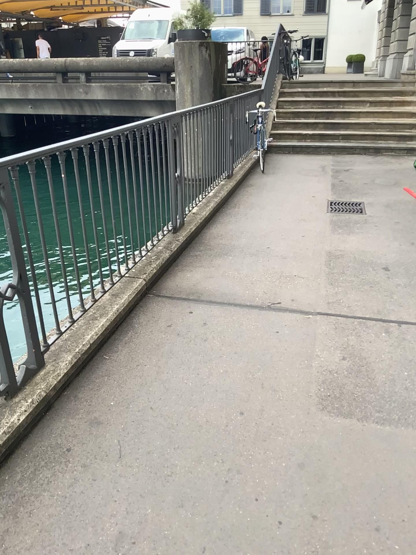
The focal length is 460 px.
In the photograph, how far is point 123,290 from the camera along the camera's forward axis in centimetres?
299

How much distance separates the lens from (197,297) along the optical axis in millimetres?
3262

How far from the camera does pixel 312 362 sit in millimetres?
2523

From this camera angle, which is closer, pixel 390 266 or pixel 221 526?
pixel 221 526

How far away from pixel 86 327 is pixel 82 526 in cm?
117

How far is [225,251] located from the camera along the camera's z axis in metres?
4.05

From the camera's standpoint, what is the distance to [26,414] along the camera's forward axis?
2.01 meters

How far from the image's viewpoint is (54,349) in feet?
7.89

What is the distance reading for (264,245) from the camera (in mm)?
4172

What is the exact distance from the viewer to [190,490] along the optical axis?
1.76m

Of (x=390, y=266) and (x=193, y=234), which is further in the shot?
(x=193, y=234)

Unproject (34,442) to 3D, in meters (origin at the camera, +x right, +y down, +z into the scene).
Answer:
(-0.74, 0.74, 1.98)

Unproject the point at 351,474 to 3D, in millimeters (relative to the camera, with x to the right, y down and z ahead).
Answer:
(570, 805, 1824)

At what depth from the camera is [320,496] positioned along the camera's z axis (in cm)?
174

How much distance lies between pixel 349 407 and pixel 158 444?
2.99ft

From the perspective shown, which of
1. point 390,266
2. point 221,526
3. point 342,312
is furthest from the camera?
point 390,266

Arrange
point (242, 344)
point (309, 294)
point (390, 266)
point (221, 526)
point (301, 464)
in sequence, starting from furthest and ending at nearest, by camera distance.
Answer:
point (390, 266) → point (309, 294) → point (242, 344) → point (301, 464) → point (221, 526)

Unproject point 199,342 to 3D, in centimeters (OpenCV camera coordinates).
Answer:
(-5, 42, 271)

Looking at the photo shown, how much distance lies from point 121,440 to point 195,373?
57 centimetres

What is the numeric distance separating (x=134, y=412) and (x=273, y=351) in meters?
0.88

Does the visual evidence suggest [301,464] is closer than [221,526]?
No

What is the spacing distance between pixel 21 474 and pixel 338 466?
127 cm

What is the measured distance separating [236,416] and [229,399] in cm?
13
